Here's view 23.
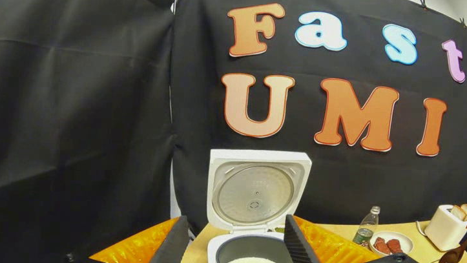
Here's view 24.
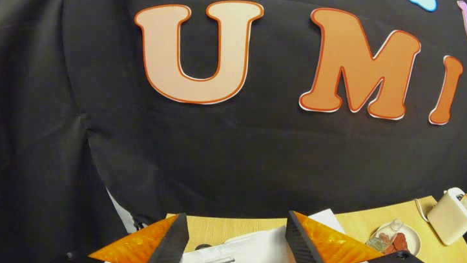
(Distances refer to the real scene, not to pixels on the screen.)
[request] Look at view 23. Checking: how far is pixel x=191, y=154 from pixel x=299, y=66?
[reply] Approx. 72.5 cm
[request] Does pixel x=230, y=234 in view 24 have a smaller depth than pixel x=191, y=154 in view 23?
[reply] Yes
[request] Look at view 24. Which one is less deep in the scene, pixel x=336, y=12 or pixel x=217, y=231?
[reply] Pixel x=336, y=12
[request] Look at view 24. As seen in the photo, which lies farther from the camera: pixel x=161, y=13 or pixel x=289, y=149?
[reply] Pixel x=289, y=149
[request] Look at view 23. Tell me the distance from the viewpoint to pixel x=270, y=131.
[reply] Approx. 90.2 cm
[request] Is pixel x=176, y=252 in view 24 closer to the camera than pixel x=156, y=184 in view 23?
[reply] Yes
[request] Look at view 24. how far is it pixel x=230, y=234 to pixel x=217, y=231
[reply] Approx. 4.2 cm
